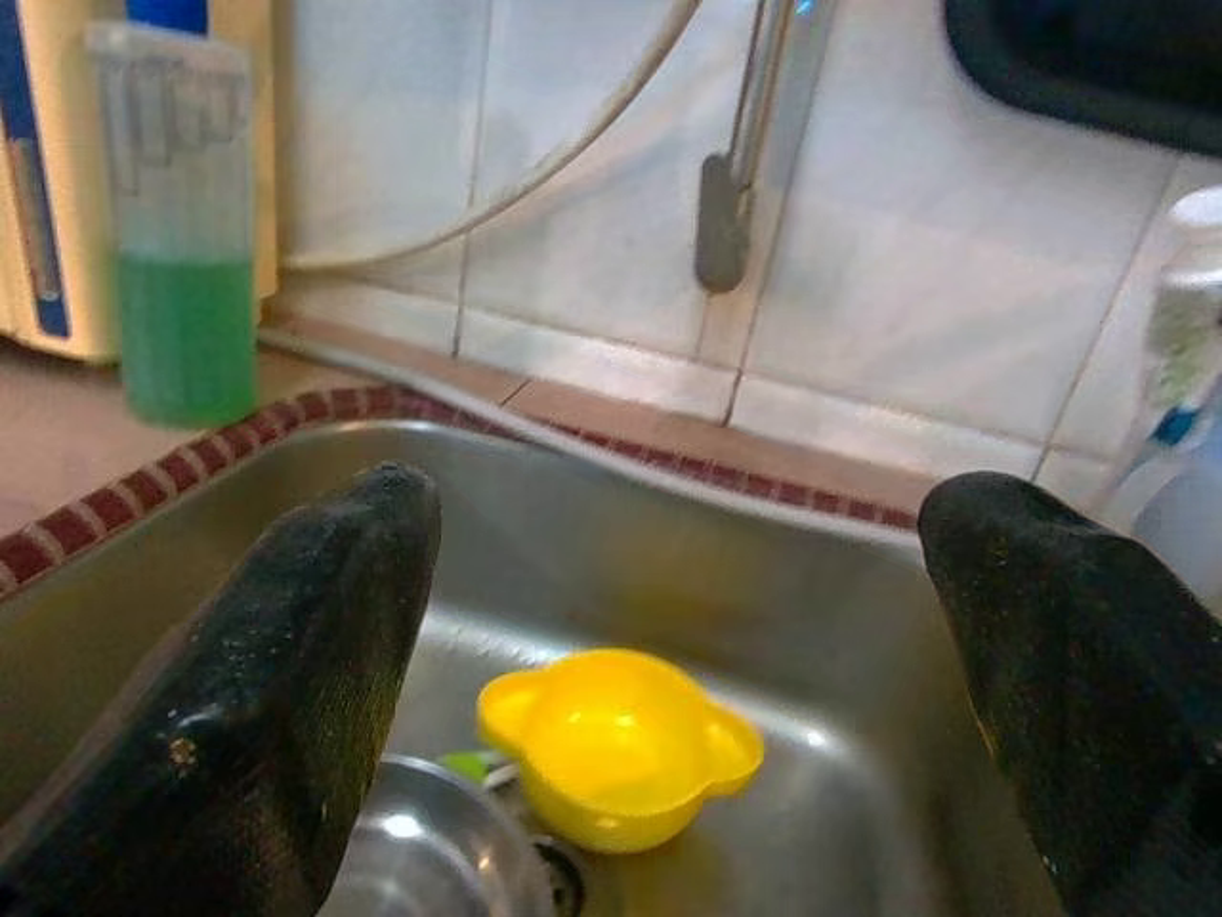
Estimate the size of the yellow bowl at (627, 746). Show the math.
True size: about 10.7 cm
Endpoints: (567, 656), (684, 830)
Size in the image = sqrt((684 - 567)^2 + (830 - 656)^2) = 210 px
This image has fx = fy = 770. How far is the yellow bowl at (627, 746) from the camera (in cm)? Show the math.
Depth = focal length * true size / size in the image = 770 * 10.7 / 210 = 39.2 cm
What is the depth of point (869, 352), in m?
0.46
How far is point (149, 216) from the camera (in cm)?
32.3
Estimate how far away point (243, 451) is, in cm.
37.7
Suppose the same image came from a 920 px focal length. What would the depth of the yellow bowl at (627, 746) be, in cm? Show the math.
Depth = focal length * true size / size in the image = 920 * 10.7 / 210 = 46.9 cm
